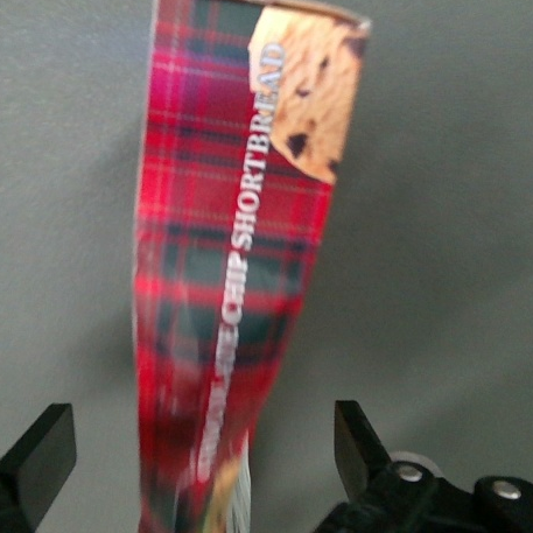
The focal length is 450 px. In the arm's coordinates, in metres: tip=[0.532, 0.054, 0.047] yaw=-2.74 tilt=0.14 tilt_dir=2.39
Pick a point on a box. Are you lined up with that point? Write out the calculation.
Box: at (231, 264)
Where the gripper would land: (200, 404)
Gap right in the image ≈ 0.010 m
Gap up in the image ≈ 0.063 m
Image right, in the arm's axes = (cos(yaw), sin(yaw)) = (cos(-2.74), sin(-2.74)) = (-0.920, -0.391)
Image up, in the arm's axes = (-sin(yaw), cos(yaw)) = (0.391, -0.920)
Move = gap right · image right + gap up · image up = 0.010 · (-0.920, -0.391) + 0.063 · (0.391, -0.920) = (0.015, -0.062) m
Goal = tip + move = (0.532, 0.054) + (0.015, -0.062) = (0.547, -0.008) m
Distance to move = √(0.015² + (-0.062)²) = 0.064 m
Lined up (within 0.02 m)? 0.064 ≥ 0.02, so no
